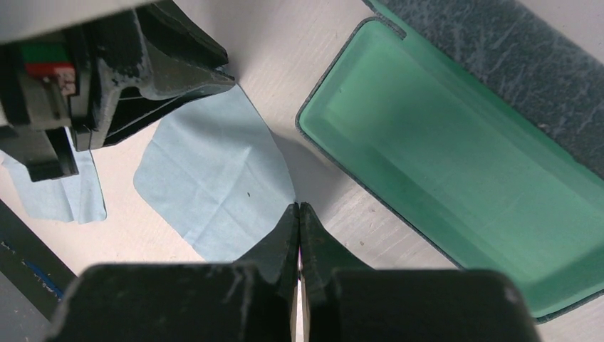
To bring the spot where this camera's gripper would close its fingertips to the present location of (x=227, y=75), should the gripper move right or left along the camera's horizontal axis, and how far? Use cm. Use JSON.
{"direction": "left", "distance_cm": 3.9}

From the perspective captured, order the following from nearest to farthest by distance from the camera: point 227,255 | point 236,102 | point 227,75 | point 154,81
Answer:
point 154,81 < point 227,75 < point 236,102 < point 227,255

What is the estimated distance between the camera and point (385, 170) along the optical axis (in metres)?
0.167

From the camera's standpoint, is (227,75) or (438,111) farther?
(227,75)

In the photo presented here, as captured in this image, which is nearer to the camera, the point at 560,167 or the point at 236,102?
the point at 560,167

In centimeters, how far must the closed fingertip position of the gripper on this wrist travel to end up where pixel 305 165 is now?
4.4

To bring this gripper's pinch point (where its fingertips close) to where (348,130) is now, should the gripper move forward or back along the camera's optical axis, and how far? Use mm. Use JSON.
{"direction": "forward", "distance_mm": 20}

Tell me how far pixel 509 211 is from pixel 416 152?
0.179ft

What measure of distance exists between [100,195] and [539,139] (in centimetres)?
31.8

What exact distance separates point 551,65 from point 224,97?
0.553 ft

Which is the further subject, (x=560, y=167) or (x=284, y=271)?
(x=560, y=167)

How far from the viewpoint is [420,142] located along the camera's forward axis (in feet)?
0.516

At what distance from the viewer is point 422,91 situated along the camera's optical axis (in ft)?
0.492

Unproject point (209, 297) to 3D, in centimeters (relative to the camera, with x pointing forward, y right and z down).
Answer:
(3.0, -0.9, 1.2)

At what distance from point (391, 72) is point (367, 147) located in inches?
1.59

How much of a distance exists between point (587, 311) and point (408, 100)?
141 mm

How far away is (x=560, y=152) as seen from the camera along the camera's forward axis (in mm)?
136

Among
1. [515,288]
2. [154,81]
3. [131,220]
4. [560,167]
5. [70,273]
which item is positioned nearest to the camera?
[515,288]

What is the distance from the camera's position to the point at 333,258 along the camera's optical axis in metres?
0.081

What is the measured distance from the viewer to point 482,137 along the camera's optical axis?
0.479ft

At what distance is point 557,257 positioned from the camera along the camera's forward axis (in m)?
0.151

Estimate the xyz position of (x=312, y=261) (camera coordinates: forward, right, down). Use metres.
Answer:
(0.078, 0.003, 0.023)

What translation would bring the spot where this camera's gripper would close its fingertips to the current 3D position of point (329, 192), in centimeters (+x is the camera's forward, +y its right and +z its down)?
(3.7, 1.9, -0.5)

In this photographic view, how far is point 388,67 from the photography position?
153 mm

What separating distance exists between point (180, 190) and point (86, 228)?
13.7 centimetres

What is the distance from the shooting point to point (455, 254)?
16.8 cm

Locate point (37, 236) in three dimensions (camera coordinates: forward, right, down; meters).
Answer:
(0.334, -0.288, 0.072)
